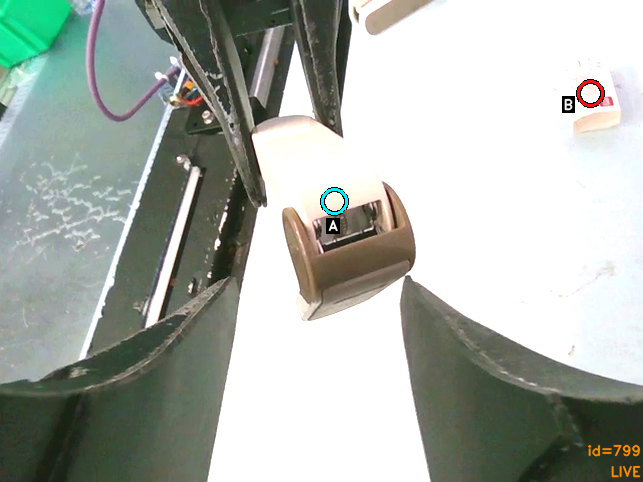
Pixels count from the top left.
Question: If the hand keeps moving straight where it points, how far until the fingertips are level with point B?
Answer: Around 7 in to go.

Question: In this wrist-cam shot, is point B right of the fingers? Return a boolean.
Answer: true

